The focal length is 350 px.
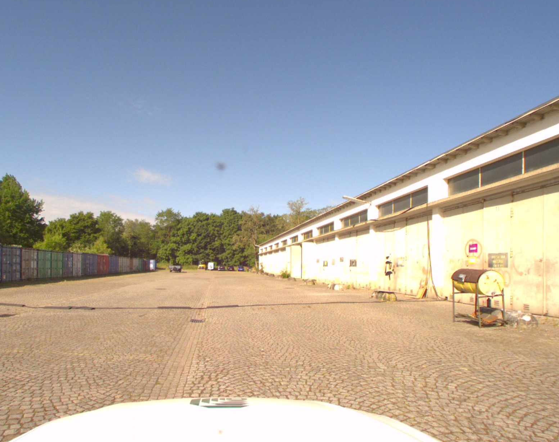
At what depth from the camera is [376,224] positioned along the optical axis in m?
21.5

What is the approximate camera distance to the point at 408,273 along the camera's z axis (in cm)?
1787

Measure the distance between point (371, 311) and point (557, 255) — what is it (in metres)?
4.84

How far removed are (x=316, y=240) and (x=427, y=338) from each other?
25595 millimetres

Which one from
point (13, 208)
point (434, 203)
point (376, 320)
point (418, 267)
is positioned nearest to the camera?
point (376, 320)

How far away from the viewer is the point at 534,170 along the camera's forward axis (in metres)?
11.2

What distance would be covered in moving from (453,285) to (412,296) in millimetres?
7941

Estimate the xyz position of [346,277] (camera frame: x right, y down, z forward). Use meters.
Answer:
(4.48, 4.00, 25.55)

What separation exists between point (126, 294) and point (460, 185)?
15.1 meters

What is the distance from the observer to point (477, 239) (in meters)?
13.8

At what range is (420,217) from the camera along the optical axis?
17.3 m

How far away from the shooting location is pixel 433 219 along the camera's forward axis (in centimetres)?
1610

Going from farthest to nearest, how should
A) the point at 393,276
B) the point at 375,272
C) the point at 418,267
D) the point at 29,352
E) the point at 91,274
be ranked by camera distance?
1. the point at 91,274
2. the point at 375,272
3. the point at 393,276
4. the point at 418,267
5. the point at 29,352

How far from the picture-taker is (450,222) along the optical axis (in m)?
15.3

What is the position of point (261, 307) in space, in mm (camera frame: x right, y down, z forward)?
(-705, 3087, 12330)

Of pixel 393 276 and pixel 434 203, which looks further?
pixel 393 276

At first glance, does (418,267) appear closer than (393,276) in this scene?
Yes

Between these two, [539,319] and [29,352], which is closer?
[29,352]

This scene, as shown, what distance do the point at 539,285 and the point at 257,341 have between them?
344 inches

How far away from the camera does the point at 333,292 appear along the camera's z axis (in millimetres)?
19318

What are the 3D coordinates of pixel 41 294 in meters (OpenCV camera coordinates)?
(-11.81, 3.53, 15.25)

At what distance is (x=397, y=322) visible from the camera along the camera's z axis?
30.8ft

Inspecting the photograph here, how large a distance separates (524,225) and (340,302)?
19.6 feet
